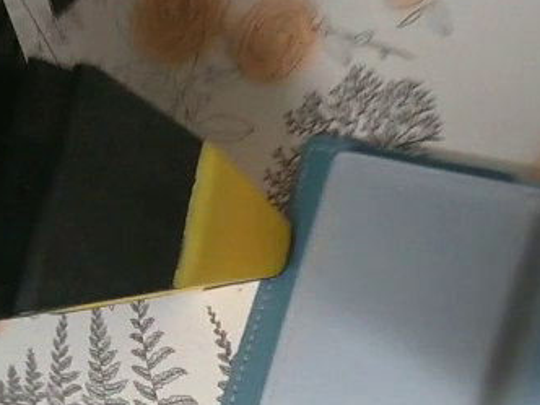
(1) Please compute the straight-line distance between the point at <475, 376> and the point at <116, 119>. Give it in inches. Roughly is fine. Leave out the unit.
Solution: 4
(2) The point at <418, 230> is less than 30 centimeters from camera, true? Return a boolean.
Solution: True
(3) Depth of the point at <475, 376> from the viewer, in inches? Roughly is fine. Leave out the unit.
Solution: 6
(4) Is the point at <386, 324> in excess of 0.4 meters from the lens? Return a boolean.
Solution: False
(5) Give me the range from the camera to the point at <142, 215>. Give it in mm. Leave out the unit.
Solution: 143
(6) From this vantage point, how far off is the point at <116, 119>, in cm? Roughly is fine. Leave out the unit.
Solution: 14
